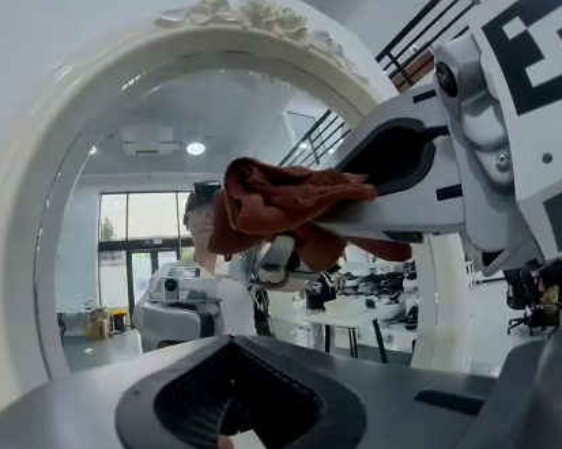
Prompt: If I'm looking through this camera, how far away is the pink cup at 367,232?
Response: Not in view

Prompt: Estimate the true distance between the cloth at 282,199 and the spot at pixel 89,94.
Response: Roughly 16.6 cm

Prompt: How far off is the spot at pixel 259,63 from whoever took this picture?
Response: Roughly 25.0 cm

